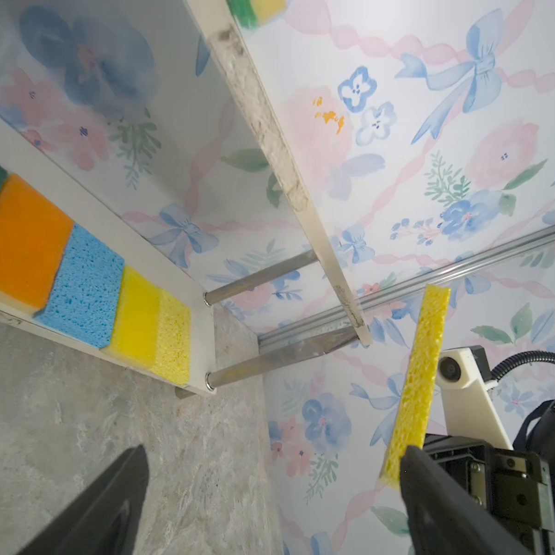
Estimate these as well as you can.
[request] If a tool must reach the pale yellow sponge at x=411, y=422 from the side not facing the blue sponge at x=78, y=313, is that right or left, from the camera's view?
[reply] Right
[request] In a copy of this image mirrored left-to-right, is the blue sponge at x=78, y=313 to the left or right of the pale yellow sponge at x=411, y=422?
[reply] Right
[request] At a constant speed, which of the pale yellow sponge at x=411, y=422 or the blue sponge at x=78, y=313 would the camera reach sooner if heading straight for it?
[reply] The pale yellow sponge
